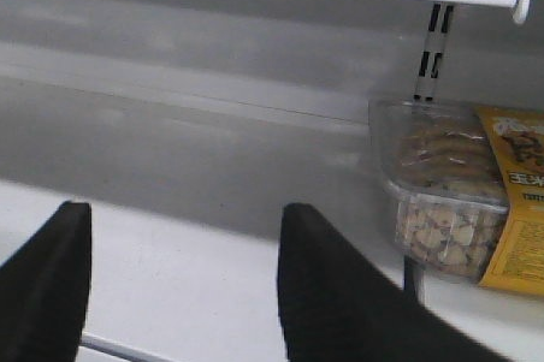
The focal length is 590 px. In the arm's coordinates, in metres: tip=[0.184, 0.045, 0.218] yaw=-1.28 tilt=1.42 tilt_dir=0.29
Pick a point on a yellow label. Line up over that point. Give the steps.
Yellow label: pixel (533, 143)
Going straight down, the gripper lands: below the picture
Offset right in the picture ≈ 0.268 m
Offset up in the picture ≈ 0.290 m
Picture right, in the arm's axes = (cos(yaw), sin(yaw)) = (cos(-1.28), sin(-1.28)) = (0.287, -0.958)
Picture up, in the arm's axes = (-sin(yaw), cos(yaw)) = (0.958, 0.287)
Move = offset right × picture right + offset up × picture up = 0.268 × (0.287, -0.958) + 0.290 × (0.958, 0.287) = (0.355, -0.174) m
Target = tip + move = (0.184, 0.045) + (0.355, -0.174) = (0.539, -0.129) m
Length of the move = √(0.355² + (-0.174)²) = 0.395 m
Already lined up (within 0.02 m)? 0.395 ≥ 0.02, so no
